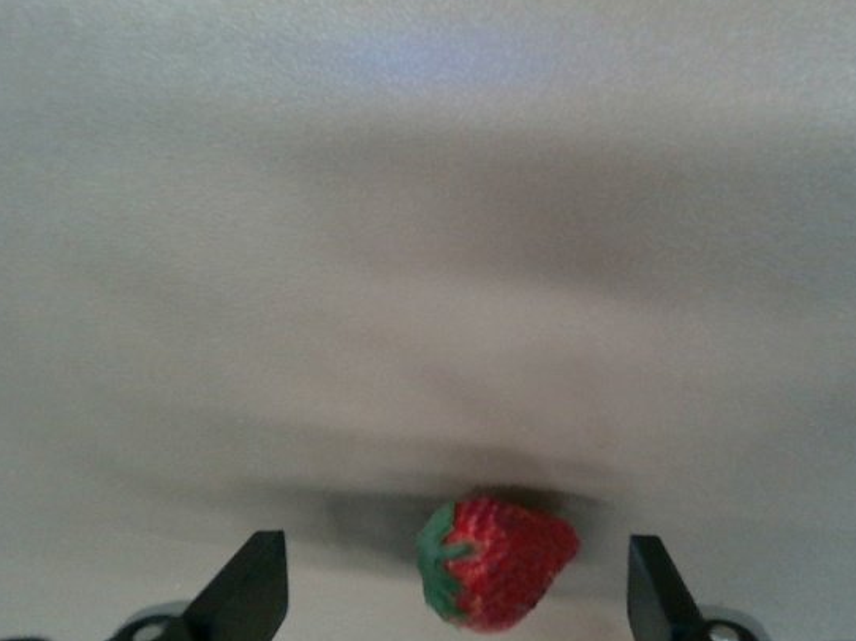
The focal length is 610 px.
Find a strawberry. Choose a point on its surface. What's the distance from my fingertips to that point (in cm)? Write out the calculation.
Where the fingertips would meet: pixel (463, 549), depth ≈ 16.4 cm
Strawberry: pixel (491, 553), depth ≈ 14.2 cm
Forward = object depth - fingertip depth = 14.2 - 16.4 = -2.2 cm
Right of the fingertips ≈ 0.8 cm
Down from the fingertips ≈ -0.7 cm
Straight-line distance = sqrt(forward^2 + right^2 + down^2) = sqrt((-2.2)^2 + 0.8^2 + (-0.7)^2) = 2.4 cm
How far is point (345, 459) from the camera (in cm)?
15.8
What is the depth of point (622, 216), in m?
0.131
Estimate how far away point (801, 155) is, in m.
0.125
